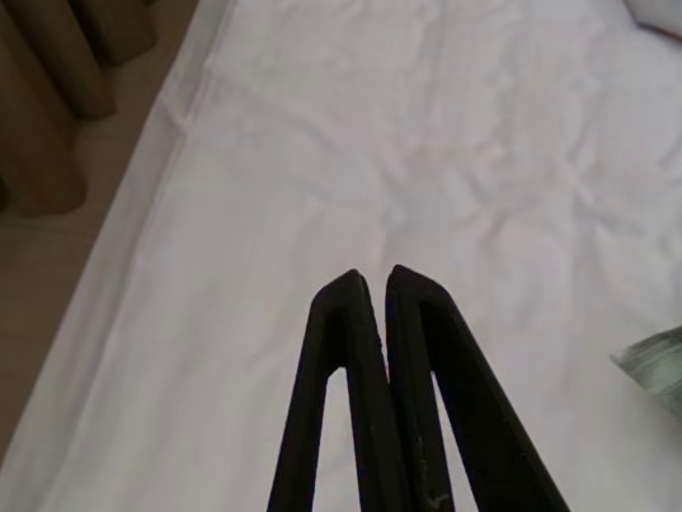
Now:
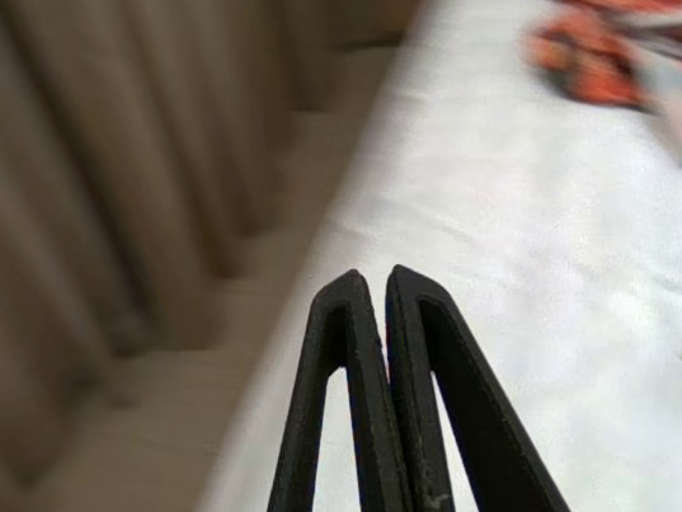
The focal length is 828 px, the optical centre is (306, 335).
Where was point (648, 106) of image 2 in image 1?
out of view
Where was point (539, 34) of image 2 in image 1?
out of view
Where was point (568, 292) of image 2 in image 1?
[455, 223]
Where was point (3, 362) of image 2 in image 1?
out of view
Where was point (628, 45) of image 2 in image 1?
out of view
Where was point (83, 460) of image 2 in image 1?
out of view
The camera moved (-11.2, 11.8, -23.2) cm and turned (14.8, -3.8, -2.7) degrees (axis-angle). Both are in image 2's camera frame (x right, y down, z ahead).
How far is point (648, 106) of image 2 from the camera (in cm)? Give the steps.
In image 1: out of view, so can't triangulate
Estimated depth ≈ 96.7 cm
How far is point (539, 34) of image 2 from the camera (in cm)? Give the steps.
In image 1: out of view, so can't triangulate
Estimated depth ≈ 105.2 cm
